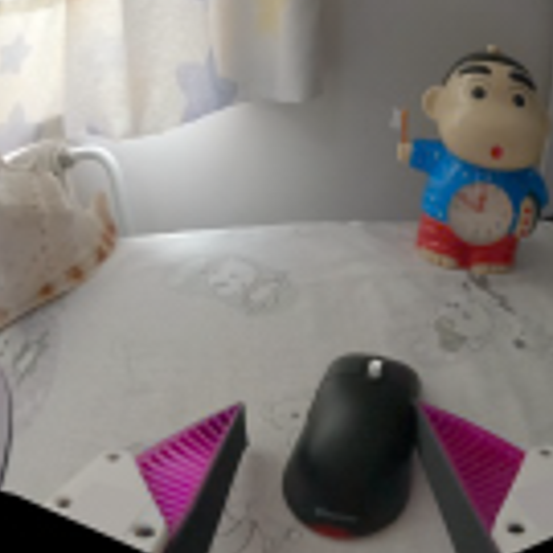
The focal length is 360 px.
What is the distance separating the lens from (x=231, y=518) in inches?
6.27

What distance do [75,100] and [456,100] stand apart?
566 mm

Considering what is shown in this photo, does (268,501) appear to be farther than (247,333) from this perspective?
No

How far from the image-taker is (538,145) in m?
0.235

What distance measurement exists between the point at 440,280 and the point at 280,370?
0.181 m

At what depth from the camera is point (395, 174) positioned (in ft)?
2.060

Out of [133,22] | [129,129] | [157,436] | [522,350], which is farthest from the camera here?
[129,129]

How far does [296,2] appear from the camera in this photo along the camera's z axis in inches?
15.35

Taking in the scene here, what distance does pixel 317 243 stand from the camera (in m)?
0.390

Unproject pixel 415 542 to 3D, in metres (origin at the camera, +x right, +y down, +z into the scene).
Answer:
(0.065, 0.139, 0.136)

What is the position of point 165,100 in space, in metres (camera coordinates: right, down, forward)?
(-0.160, -0.238, 0.435)

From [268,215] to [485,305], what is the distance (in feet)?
1.566

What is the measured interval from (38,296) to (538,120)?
1.665 feet

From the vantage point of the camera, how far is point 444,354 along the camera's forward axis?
24.4 centimetres

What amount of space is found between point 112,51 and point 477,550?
2.086ft

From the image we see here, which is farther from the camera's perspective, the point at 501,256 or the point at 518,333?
the point at 501,256

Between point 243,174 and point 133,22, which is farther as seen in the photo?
point 243,174

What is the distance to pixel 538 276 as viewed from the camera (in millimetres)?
312

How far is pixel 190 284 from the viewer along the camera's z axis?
34.0 centimetres

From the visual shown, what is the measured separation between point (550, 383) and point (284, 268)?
264mm

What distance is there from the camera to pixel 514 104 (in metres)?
0.223

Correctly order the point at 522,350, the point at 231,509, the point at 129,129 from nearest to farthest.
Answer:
the point at 231,509 → the point at 522,350 → the point at 129,129

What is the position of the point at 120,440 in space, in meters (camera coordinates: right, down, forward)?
(-0.106, 0.105, 0.200)
